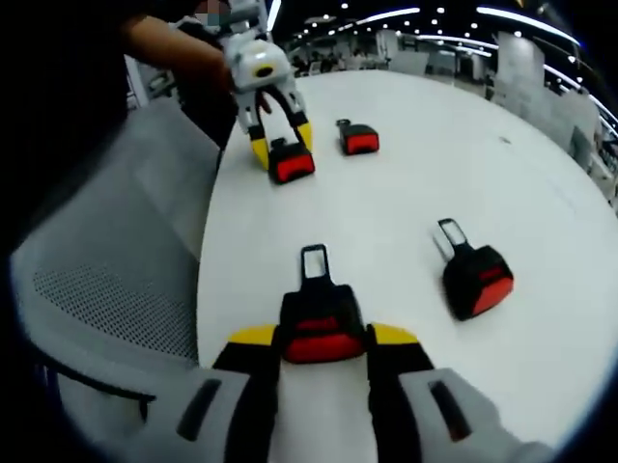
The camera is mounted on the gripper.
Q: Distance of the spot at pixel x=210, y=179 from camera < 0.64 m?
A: yes
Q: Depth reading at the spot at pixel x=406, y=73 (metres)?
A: approx. 1.068 m
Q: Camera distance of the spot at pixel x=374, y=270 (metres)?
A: approx. 0.150 m
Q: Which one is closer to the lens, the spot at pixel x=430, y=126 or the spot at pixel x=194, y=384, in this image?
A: the spot at pixel x=194, y=384
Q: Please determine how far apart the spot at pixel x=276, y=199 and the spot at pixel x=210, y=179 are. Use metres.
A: approx. 0.173 m
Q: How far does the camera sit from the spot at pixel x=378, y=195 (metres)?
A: approx. 0.205 m
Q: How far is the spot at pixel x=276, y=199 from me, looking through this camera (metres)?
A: approx. 0.227 m
